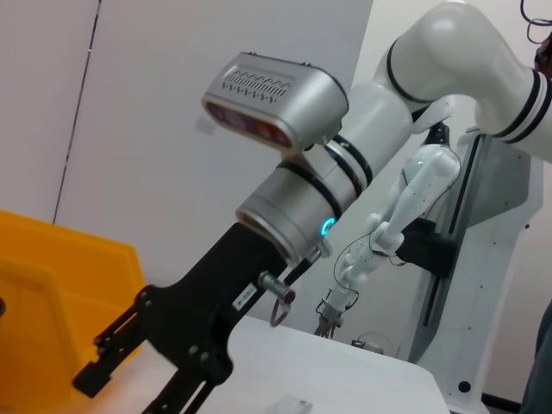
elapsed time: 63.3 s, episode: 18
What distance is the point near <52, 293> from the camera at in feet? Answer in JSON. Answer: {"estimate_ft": 1.2}
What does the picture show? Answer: A white and silver robot arm with a black gripper reaches over a white surface beside a yellow-orange bin, with another white robot arm in the background.
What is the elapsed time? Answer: 63.3 s
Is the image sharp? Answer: No, the image looks soft and slightly blurry.
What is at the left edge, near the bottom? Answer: A yellow-orange plastic bin
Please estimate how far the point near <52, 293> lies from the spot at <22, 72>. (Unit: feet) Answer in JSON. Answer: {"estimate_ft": 1.3}
